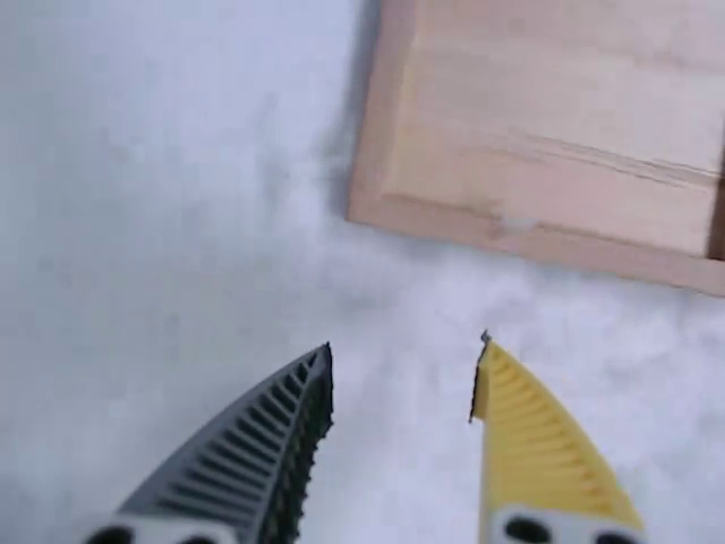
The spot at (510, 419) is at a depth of 9.9 centimetres.
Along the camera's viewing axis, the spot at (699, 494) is 15.9 centimetres out.
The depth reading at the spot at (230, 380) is 15.2 centimetres.
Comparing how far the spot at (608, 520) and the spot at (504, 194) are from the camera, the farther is the spot at (504, 194).
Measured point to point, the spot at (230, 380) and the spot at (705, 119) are 16.1 centimetres apart.
